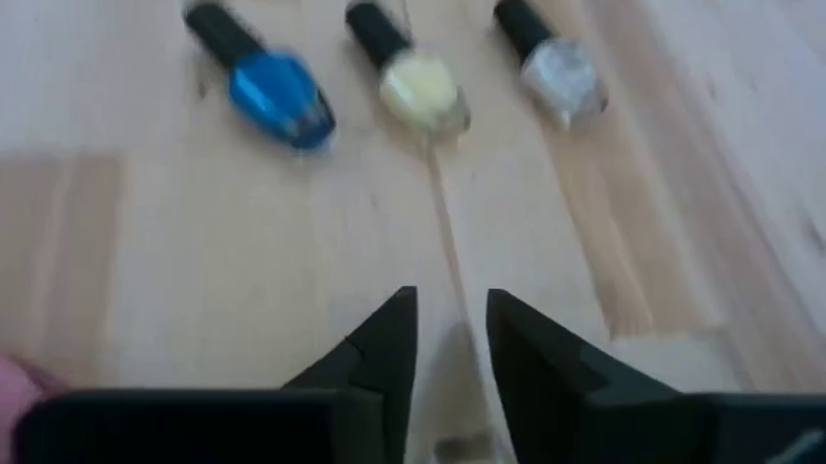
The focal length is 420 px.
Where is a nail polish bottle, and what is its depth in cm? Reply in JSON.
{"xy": [274, 90], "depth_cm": 12.6}
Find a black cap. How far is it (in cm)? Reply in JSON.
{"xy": [227, 40], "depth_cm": 13.5}
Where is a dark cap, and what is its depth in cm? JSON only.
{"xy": [525, 30], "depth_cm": 16.7}
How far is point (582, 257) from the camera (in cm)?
13.9
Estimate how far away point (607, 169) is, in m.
0.158
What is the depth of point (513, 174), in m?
0.150
